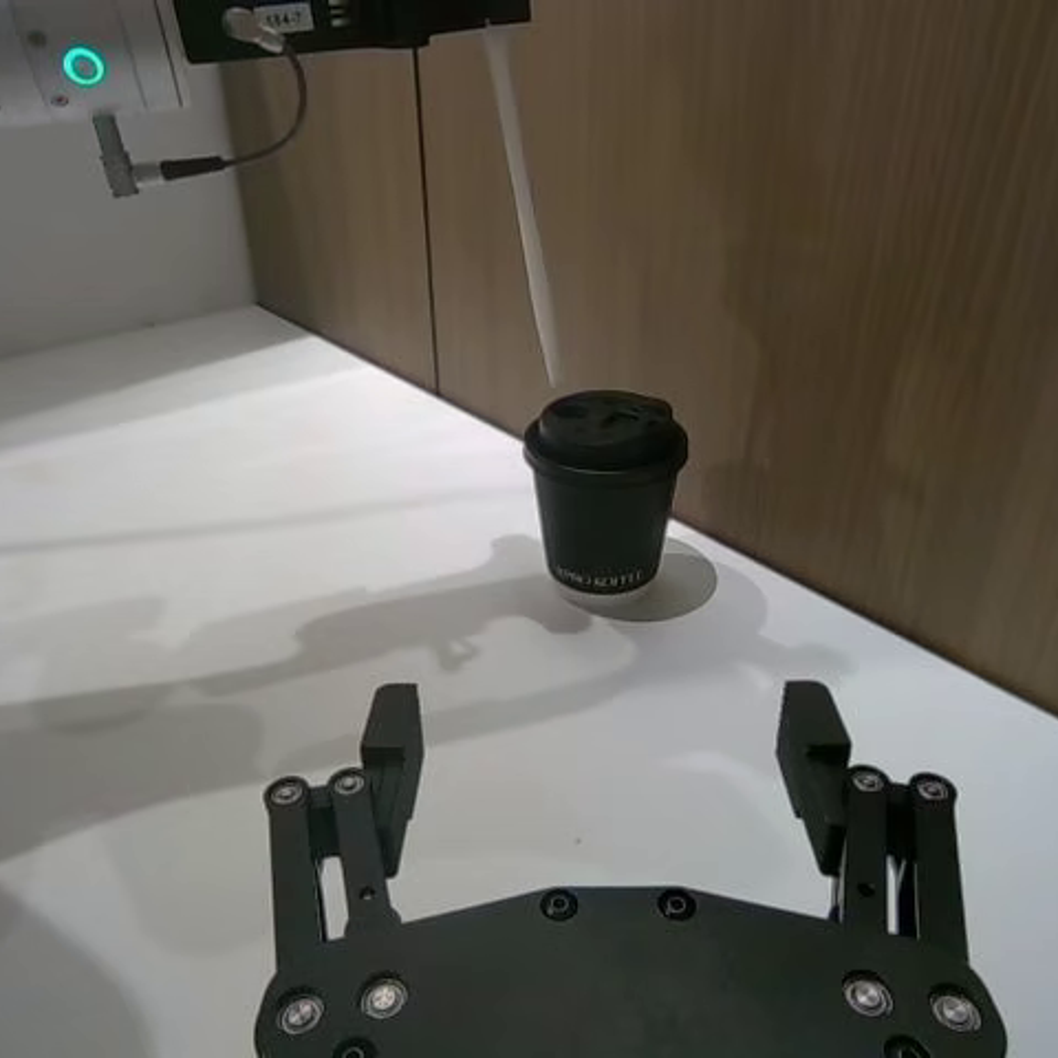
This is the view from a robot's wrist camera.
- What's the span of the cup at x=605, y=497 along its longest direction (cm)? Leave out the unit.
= 11.4
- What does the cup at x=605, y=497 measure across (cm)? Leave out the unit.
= 7.3
